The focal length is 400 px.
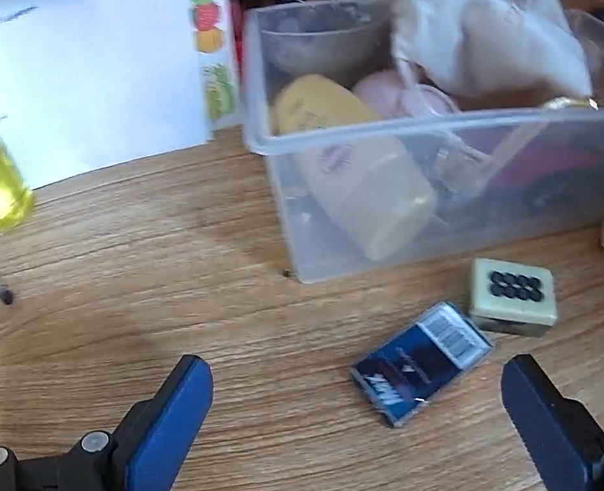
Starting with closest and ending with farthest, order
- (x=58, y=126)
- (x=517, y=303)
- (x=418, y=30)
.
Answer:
1. (x=517, y=303)
2. (x=418, y=30)
3. (x=58, y=126)

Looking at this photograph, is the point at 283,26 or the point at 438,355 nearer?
the point at 438,355

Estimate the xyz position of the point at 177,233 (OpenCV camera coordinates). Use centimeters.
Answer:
(-6.3, -0.6, 19.3)

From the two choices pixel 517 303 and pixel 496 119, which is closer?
pixel 496 119

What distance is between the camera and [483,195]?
0.138 m

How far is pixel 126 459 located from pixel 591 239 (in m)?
0.212

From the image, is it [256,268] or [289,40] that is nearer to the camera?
[256,268]

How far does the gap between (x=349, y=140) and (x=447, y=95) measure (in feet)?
0.334

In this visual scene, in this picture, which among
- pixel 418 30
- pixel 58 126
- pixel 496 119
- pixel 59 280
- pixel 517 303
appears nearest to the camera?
pixel 496 119

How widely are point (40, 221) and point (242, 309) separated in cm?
16.0

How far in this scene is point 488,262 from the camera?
0.468ft

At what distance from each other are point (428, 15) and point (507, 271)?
0.115m

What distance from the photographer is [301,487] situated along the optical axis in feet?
0.362

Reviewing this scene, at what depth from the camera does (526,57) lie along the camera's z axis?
13.1cm

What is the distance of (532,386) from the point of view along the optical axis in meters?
0.081

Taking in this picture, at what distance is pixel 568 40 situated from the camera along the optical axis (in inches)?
5.13

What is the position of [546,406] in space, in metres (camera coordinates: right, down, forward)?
(0.055, 0.037, 0.073)

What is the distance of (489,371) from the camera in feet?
0.422

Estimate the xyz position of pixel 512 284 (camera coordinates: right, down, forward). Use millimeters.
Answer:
(79, 15, 134)

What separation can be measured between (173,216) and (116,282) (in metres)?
0.047

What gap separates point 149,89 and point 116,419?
18.1cm

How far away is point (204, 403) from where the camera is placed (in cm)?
10.5

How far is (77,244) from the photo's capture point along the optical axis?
0.642 feet
